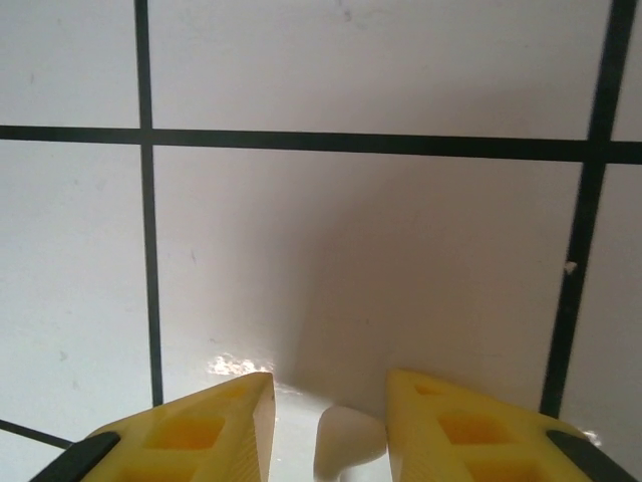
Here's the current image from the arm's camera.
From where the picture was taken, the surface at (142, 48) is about 0.096 m away.
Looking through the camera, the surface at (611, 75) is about 0.070 m away.
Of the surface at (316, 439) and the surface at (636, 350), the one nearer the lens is the surface at (636, 350).
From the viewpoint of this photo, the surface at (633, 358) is 0.077 m away.
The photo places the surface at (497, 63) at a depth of 0.074 m.
